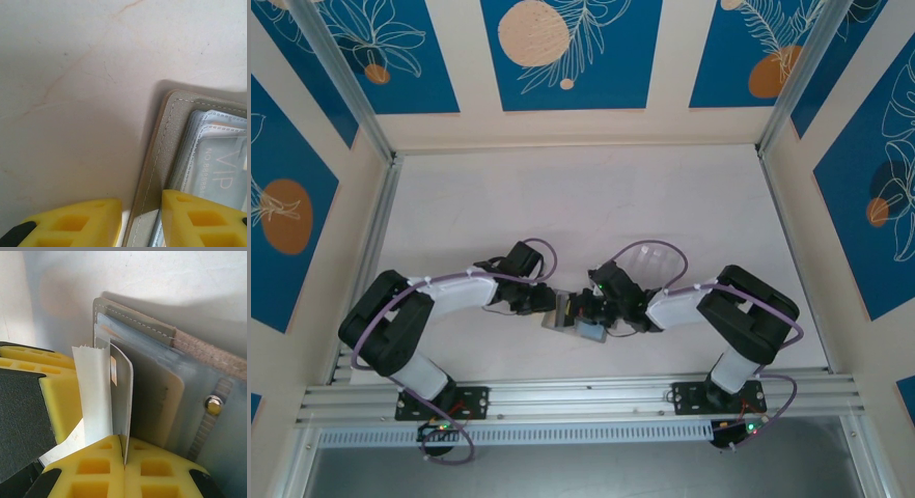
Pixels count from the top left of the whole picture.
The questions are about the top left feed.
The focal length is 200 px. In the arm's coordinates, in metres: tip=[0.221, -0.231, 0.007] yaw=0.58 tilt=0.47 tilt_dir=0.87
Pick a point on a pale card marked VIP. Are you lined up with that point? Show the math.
Pale card marked VIP: at (232, 175)
Where the gripper would land: (138, 198)
Gap right in the image ~ 0.045 m
Gap up in the image ~ 0.006 m
Image right, in the arm's axes = (cos(yaw), sin(yaw)) = (cos(0.58), sin(0.58)) = (0.836, 0.548)
Image up, in the arm's axes = (-sin(yaw), cos(yaw)) = (-0.548, 0.836)
Move = gap right * image right + gap up * image up = 0.045 * (0.836, 0.548) + 0.006 * (-0.548, 0.836) = (0.034, 0.030) m
New position = tip + move = (0.221, -0.231) + (0.034, 0.030) = (0.255, -0.201) m
Length of the move = sqrt(0.034**2 + 0.030**2) = 0.045 m
Lined up (within 0.02 m)? 0.045 >= 0.02, so no
